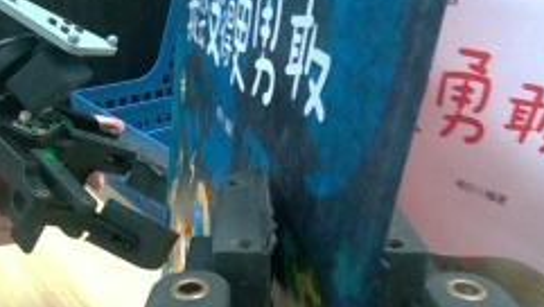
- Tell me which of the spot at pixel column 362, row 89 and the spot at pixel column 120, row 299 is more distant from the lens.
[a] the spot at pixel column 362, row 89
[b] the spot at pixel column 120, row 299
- [b] the spot at pixel column 120, row 299
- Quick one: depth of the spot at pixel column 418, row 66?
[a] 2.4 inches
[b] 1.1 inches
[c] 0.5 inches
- [a] 2.4 inches
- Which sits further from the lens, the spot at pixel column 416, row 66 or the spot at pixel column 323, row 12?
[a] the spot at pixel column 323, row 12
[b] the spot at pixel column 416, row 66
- [a] the spot at pixel column 323, row 12
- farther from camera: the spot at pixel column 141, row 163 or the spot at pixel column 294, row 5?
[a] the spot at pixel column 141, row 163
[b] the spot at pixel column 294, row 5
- [a] the spot at pixel column 141, row 163
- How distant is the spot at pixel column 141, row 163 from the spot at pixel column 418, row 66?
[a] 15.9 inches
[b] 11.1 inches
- [b] 11.1 inches
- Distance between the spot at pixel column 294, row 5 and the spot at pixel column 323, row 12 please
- 0.5 inches
